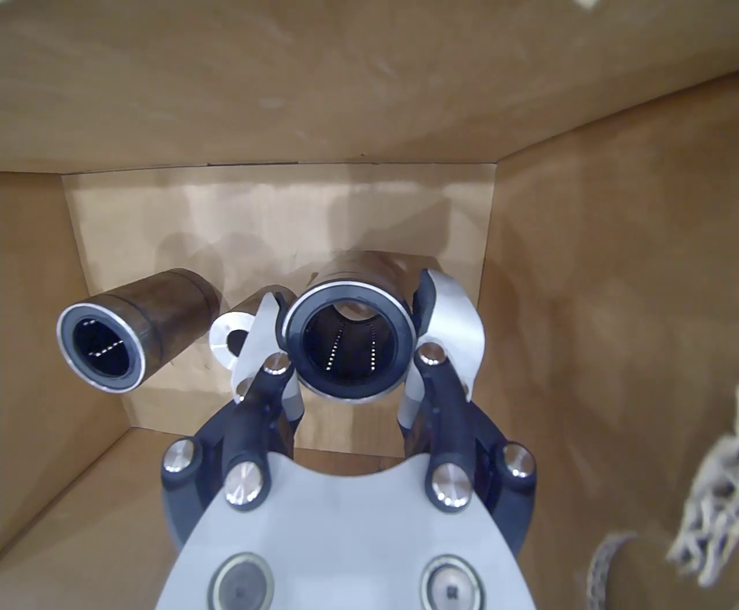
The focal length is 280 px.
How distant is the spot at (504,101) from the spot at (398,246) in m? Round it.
Somewhere around 0.11 metres.
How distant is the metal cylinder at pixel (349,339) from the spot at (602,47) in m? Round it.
Somewhere around 0.12 metres.
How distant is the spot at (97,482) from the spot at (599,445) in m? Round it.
Somewhere around 0.30 metres.
